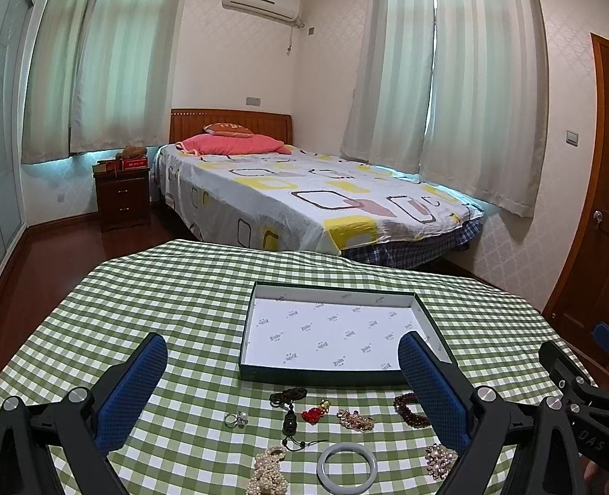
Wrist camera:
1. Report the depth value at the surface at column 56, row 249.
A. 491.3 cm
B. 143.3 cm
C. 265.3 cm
B. 143.3 cm
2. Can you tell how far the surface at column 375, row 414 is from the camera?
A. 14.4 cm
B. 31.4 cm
B. 31.4 cm
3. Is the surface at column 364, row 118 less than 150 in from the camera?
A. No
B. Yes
B. Yes
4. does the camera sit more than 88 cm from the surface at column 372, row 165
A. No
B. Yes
B. Yes
